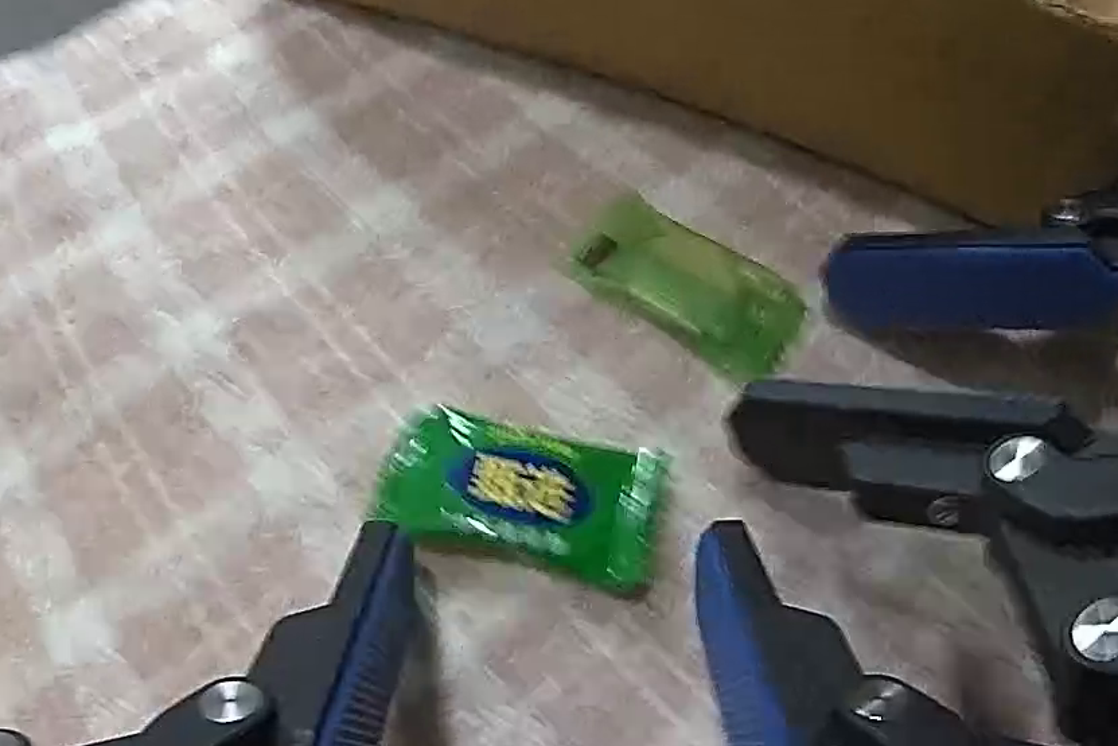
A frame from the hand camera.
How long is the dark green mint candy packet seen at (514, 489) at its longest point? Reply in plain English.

It comes to about 4.6 centimeters.

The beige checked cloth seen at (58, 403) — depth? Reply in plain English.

The camera is 14.2 centimeters from the beige checked cloth seen at (58, 403).

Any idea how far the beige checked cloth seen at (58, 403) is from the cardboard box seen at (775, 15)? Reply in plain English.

About 16.1 centimeters.

